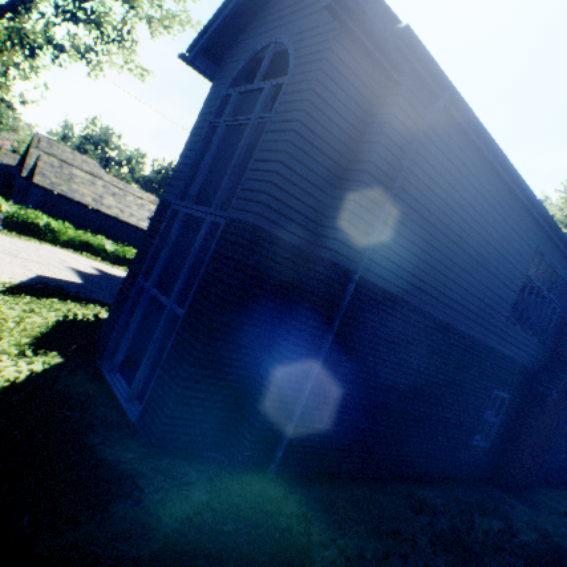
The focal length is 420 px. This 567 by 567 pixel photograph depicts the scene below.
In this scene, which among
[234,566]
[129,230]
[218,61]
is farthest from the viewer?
[129,230]

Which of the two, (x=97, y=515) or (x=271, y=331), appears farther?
(x=271, y=331)

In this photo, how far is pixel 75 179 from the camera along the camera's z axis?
114 feet

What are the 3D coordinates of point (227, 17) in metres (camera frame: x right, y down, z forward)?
(-1.05, -5.30, 8.87)

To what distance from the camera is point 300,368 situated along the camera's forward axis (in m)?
6.78

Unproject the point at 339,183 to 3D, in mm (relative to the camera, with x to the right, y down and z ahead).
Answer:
(953, -1640, 6998)

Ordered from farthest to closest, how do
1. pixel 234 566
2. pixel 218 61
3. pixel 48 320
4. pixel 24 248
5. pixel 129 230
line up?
1. pixel 129 230
2. pixel 24 248
3. pixel 48 320
4. pixel 218 61
5. pixel 234 566

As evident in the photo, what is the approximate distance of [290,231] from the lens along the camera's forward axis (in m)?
6.72

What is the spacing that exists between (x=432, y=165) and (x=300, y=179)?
2.52m

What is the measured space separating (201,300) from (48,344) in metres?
4.19

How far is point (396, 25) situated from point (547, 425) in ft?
38.7

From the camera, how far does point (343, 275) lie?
22.3 feet

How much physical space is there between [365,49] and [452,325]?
565cm

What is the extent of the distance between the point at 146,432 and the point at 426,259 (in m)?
5.61

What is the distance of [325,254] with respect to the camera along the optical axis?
666 centimetres

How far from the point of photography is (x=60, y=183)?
110ft

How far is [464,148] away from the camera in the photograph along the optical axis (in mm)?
7676

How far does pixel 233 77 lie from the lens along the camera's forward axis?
8.89 m

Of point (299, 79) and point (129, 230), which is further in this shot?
point (129, 230)

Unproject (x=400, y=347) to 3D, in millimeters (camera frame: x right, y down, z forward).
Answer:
(2305, 1247, 8034)

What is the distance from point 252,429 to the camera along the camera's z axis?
21.6 ft

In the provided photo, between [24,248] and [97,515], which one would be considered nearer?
[97,515]

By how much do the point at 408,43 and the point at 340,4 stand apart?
1120 mm
